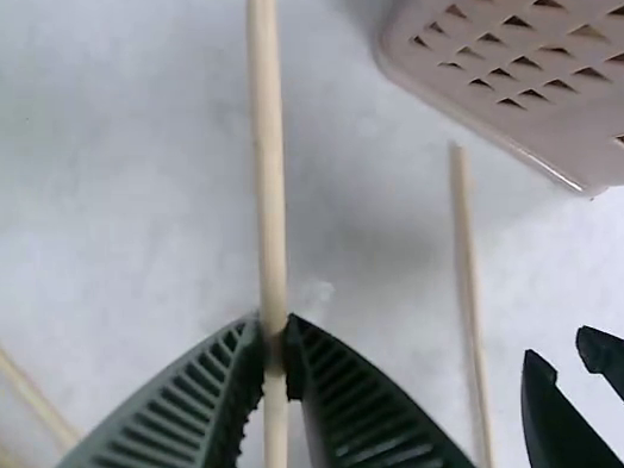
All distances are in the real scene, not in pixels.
The spot at pixel <425, 118> is how far from the spot at pixel <574, 122>? Answer in a sentence.
Answer:
A straight line from the spot at pixel <574, 122> to the spot at pixel <425, 118> would be 6.8 centimetres long.
The spot at pixel <219, 430> is how far from the spot at pixel <295, 50>? Answer in a sentence.
Answer:
A straight line from the spot at pixel <295, 50> to the spot at pixel <219, 430> would be 19.8 centimetres long.
The spot at pixel <292, 297> is how far from the spot at pixel <362, 62>? Answer in a sentence.
Answer:
A straight line from the spot at pixel <362, 62> to the spot at pixel <292, 297> would be 11.7 centimetres long.
Could you estimate how far the spot at pixel <295, 50> is from the camera? Answer in a sentence.
Answer:
From the viewpoint of this photo, the spot at pixel <295, 50> is 25.1 centimetres away.
